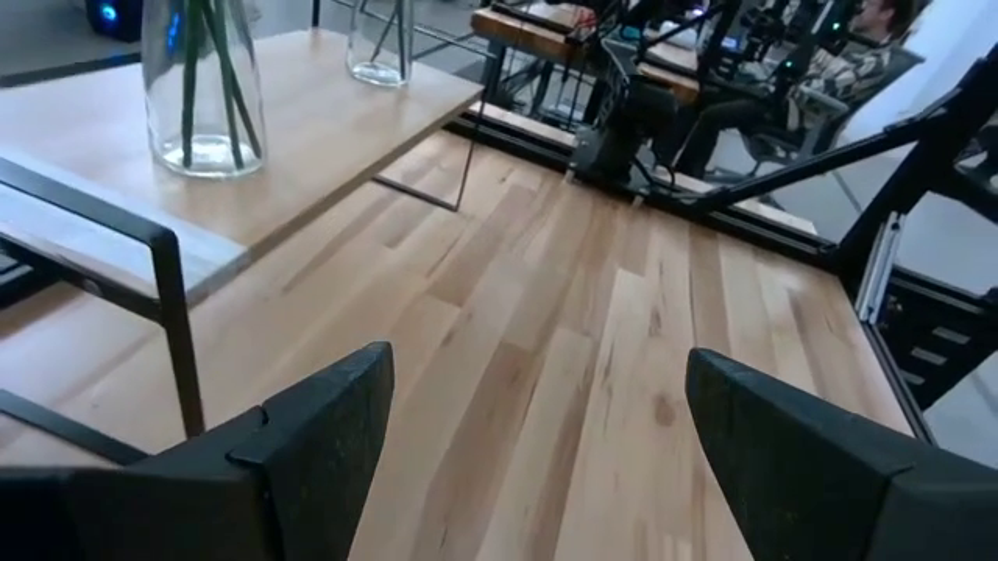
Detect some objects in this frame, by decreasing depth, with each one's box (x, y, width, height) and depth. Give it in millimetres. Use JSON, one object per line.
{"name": "black office chair", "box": [706, 45, 219, 139], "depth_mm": 2772}
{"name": "clear glass vase", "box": [346, 0, 69, 87], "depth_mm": 438}
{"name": "clear glass vase", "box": [142, 0, 125, 179], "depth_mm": 261}
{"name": "green plant stem", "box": [181, 0, 20, 168], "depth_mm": 242}

